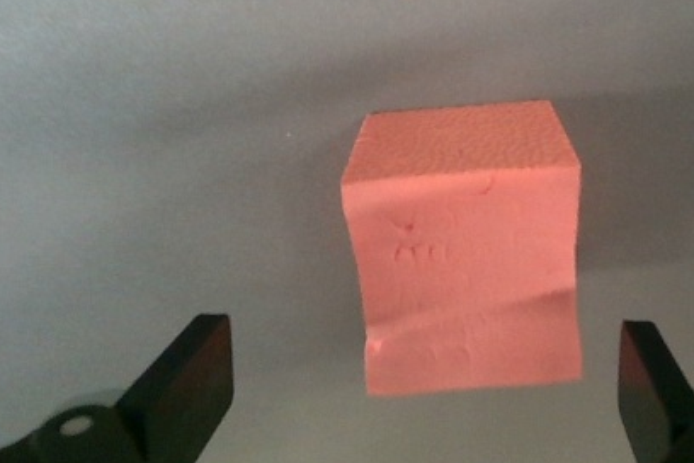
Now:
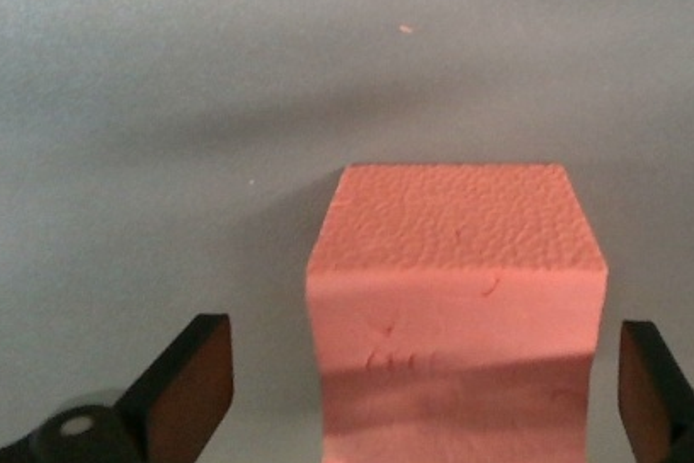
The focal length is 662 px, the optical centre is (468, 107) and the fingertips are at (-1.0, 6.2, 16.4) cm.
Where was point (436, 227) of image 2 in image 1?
[443, 148]
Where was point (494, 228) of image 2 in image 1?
[490, 146]
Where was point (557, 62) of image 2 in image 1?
[538, 12]
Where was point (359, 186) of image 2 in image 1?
[378, 126]
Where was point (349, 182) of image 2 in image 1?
[370, 125]
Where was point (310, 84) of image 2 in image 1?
[331, 47]
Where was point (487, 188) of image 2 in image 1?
[485, 120]
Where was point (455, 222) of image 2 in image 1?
[458, 144]
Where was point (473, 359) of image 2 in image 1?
[479, 245]
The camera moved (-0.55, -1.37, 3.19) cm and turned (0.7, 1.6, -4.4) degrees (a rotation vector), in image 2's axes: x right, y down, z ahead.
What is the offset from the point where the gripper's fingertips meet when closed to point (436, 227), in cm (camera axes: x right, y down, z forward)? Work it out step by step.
Same point in image 1: (443, 148)
Lens distortion: small
With the camera's turn undone = (443, 148) rotated by (-0.7, -1.6, 4.4) degrees = (421, 153)
Disparity in y = 153 - 227 = -74 px
Pixels from centre = 153 - 107 = 46 px
Depth = (focal length * move down - pixels from centre * move ahead) / disparity = (662 * (-1.37) - 46 * 3.19) / (-74) = (-906.94 - 146.74) / (-74) = -1053.68 / (-74) = 14.2 cm
Right of the camera = (x - centre x) * depth / focal length = (436 - 468) * 14.2 / 662 = -0.7 cm
Down from the camera = (y - centre y) * depth / focal length = (227 - 107) * 14.2 / 662 = 2.6 cm
Offset = (right, down, depth) - fingertips = (-0.7, 2.6, 14.2) - (-1.0, 6.2, 16.4) = (0.3, -3.6, -2.2) cm
Between the fingers? no
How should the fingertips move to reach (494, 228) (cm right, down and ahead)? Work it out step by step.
Same point in image 1: (490, 146)
Lens distortion: small
With the camera's turn undone = (490, 146) rotated by (-0.7, -1.6, 4.4) degrees = (468, 155)
Disparity in y = 155 - 228 = -73 px
Pixels from centre = 155 - 107 = 48 px
Depth = (focal length * move down - pixels from centre * move ahead) / disparity = (662 * (-1.37) - 48 * 3.19) / (-73) = (-906.94 - 153.12) / (-73) = -1060.06 / (-73) = 14.5 cm
Right of the camera = (x - centre x) * depth / focal length = (494 - 468) * 14.5 / 662 = 0.6 cm
Down from the camera = (y - centre y) * depth / focal length = (228 - 107) * 14.5 / 662 = 2.7 cm
Offset = (right, down, depth) - fingertips = (0.6, 2.7, 14.5) - (-1.0, 6.2, 16.4) = (1.6, -3.5, -1.9) cm
Between the fingers? no
